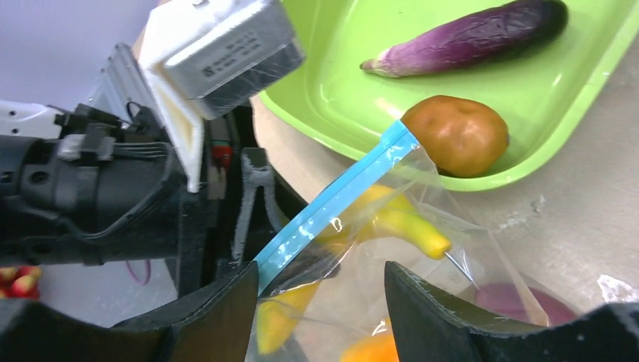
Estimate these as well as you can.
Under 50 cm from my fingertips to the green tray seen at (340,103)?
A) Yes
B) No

A) Yes

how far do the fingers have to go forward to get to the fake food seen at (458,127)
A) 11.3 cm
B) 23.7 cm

A) 11.3 cm

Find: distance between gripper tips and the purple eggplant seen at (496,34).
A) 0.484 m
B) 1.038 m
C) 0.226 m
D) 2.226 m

C) 0.226 m

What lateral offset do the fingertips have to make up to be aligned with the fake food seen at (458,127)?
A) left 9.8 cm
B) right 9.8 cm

B) right 9.8 cm

